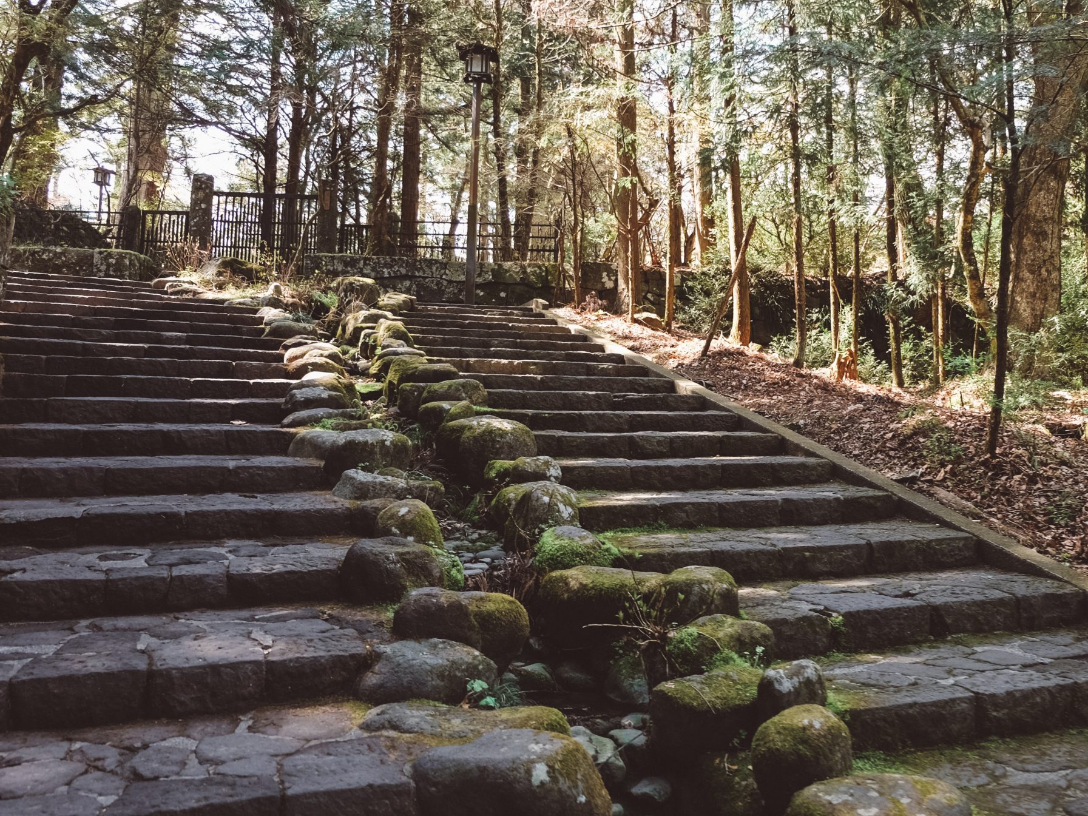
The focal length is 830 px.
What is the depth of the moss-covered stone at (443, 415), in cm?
552.0
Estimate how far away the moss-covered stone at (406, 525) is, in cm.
399.0
